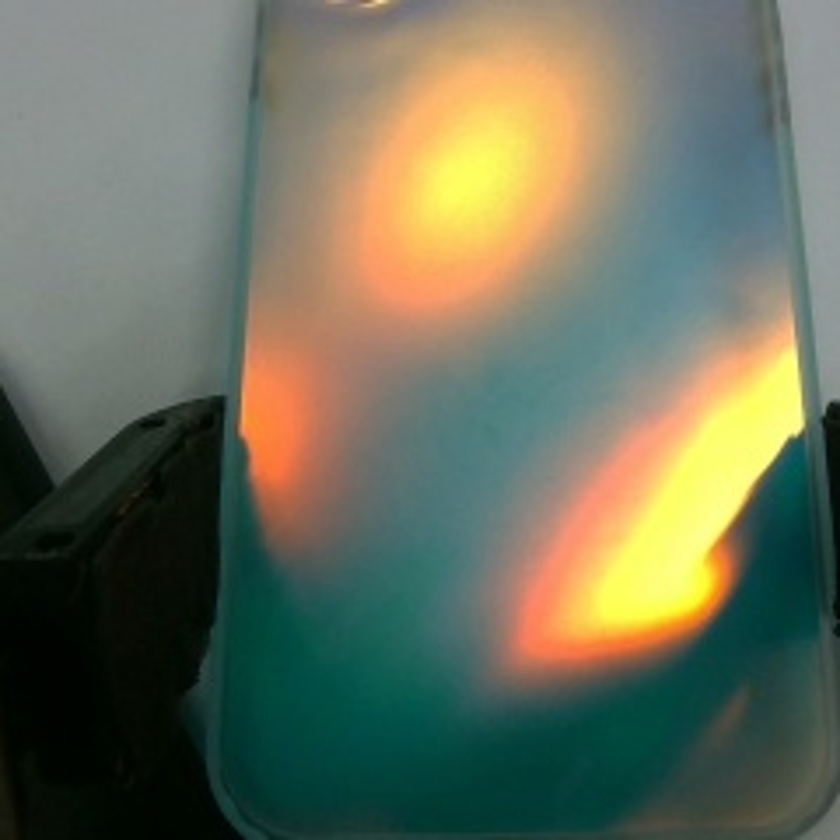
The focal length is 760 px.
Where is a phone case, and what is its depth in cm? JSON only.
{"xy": [516, 435], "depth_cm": 9.1}
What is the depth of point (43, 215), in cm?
11.3
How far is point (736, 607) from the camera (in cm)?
8.5
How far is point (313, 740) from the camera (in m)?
0.084
